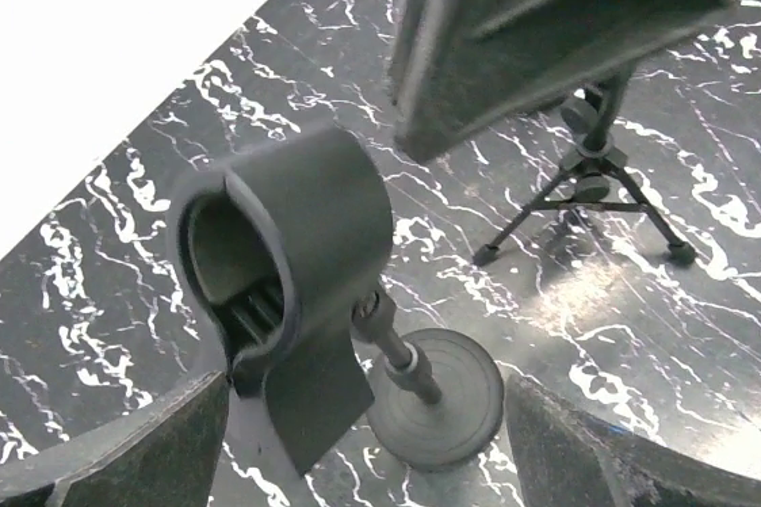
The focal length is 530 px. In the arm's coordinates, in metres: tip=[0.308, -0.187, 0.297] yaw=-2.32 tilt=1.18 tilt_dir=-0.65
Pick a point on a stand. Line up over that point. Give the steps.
Stand: pixel (433, 415)
Spot straight below the gripper: (452, 448)
Offset right in the image ≈ -0.013 m
Offset up in the image ≈ 0.025 m
Image right, in the arm's axes = (cos(yaw), sin(yaw)) = (cos(-2.32), sin(-2.32)) = (-0.681, -0.732)
Image up, in the arm's axes = (-sin(yaw), cos(yaw)) = (0.732, -0.681)
Move = offset right × image right + offset up × image up = -0.013 × (-0.681, -0.732) + 0.025 × (0.732, -0.681) = (0.027, -0.008) m
Goal = tip + move = (0.308, -0.187) + (0.027, -0.008) = (0.335, -0.195) m
Length of the move = √(0.027² + (-0.008)²) = 0.028 m
Lined up before the move (within 0.02 m)? 0.028 ≥ 0.02, so no
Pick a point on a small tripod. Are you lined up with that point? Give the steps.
Small tripod: pixel (596, 160)
Spot straight below the gripper: (452, 448)
Offset right in the image ≈ 0.110 m
Offset up in the image ≈ 0.176 m
Image right, in the arm's axes = (cos(yaw), sin(yaw)) = (cos(-2.32), sin(-2.32)) = (-0.681, -0.732)
Image up, in the arm's axes = (-sin(yaw), cos(yaw)) = (0.732, -0.681)
Move = offset right × image right + offset up × image up = 0.110 × (-0.681, -0.732) + 0.176 × (0.732, -0.681) = (0.054, -0.200) m
Goal = tip + move = (0.308, -0.187) + (0.054, -0.200) = (0.362, -0.387) m
Length of the move = √(0.054² + (-0.200)²) = 0.207 m
Lined up (within 0.02 m)? 0.207 ≥ 0.02, so no
